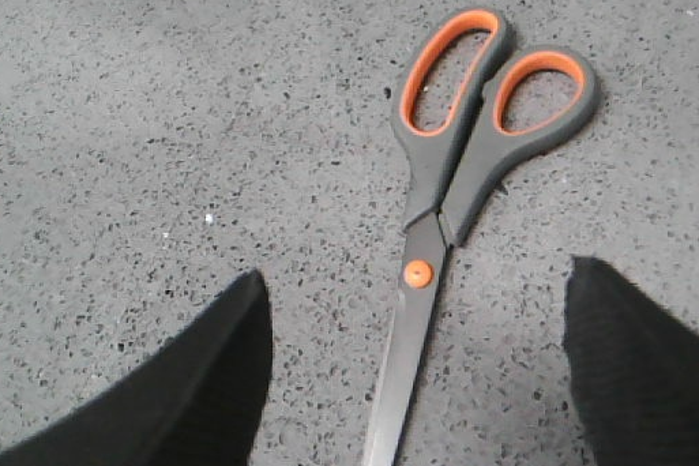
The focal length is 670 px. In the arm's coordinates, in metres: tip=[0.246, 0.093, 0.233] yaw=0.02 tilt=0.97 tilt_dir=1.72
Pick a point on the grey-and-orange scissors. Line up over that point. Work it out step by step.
Grey-and-orange scissors: at (459, 175)
Where the gripper would land: (496, 438)
Gap right in the picture ≈ -0.004 m
Gap up in the picture ≈ 0.089 m
Picture right, in the arm's axes = (cos(yaw), sin(yaw)) = (cos(0.02), sin(0.02)) = (1.000, 0.020)
Picture up, in the arm's axes = (-sin(yaw), cos(yaw)) = (-0.020, 1.000)
Move = gap right × picture right + gap up × picture up = -0.004 × (1.000, 0.020) + 0.089 × (-0.020, 1.000) = (-0.006, 0.089) m
New position = tip + move = (0.246, 0.093) + (-0.006, 0.089) = (0.240, 0.182) m
Distance to move = √((-0.006)² + 0.089²) = 0.089 m
Lined up before the move (within 0.02 m)? 0.089 ≥ 0.02, so no
